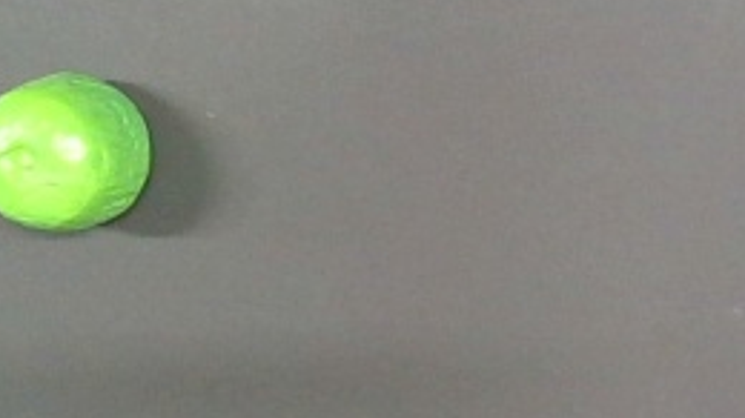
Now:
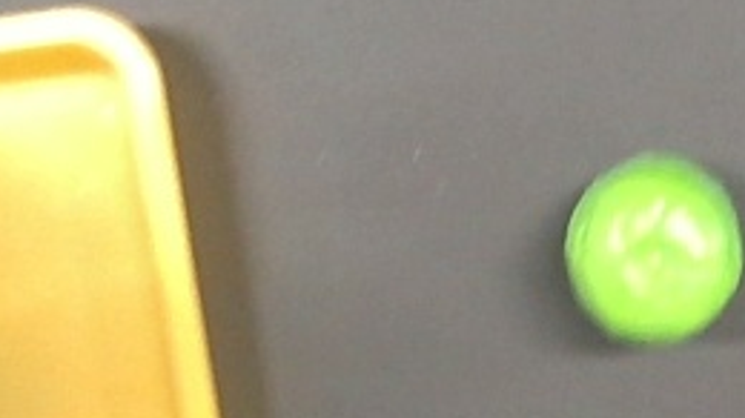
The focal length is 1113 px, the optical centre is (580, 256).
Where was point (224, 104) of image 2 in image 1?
out of view
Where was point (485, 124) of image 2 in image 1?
out of view
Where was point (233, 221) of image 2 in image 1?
out of view
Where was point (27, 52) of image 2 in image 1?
out of view
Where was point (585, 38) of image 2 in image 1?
out of view
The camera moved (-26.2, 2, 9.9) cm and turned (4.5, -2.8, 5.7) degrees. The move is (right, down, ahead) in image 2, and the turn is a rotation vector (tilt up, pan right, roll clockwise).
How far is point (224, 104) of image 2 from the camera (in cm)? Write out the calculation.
In image 1: out of view, so can't triangulate
Depth: about 48.9 cm
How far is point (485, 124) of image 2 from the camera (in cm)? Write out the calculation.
In image 1: out of view, so can't triangulate
Depth: about 48.6 cm
